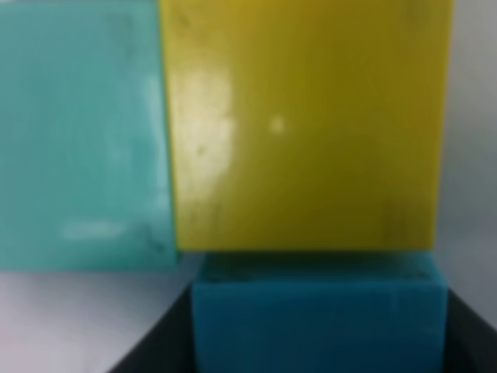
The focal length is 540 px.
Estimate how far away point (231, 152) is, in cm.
8.1
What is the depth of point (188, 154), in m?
0.081
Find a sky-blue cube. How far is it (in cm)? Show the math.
Location: (319, 317)
Opposite edges: (192, 316), (446, 316)
Apparent span = 446 - 192 = 254 px
Real span ≈ 4.2 cm
Distance from the camera = focal length × real span / apparent span = 540 × 4.2 / 254 = 8.9 cm
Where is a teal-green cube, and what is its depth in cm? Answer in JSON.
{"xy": [85, 129], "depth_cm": 8.3}
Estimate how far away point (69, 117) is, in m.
0.083
